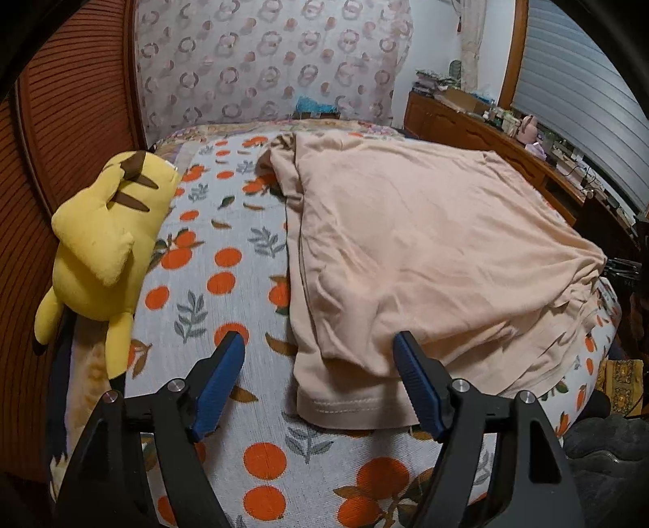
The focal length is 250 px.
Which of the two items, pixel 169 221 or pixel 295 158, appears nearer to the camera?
pixel 169 221

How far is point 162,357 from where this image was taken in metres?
0.12

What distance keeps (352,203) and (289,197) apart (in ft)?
0.19

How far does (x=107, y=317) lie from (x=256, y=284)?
13.86 inches

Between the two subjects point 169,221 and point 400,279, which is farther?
point 169,221

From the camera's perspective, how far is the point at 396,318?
0.408 ft

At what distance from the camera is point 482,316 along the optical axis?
0.13 m

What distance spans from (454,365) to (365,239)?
0.10 m

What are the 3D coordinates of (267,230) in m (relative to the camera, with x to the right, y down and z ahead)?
(-0.039, -0.034, 0.194)

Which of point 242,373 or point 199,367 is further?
point 242,373

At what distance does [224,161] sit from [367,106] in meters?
2.01

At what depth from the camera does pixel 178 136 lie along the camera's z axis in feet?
3.16

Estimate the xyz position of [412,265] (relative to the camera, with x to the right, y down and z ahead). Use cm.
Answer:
(6.3, -0.5, 16.0)

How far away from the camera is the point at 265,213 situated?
0.21 meters

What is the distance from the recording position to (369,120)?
1847mm

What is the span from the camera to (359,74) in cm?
153.1

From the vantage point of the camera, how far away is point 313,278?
0.14 m
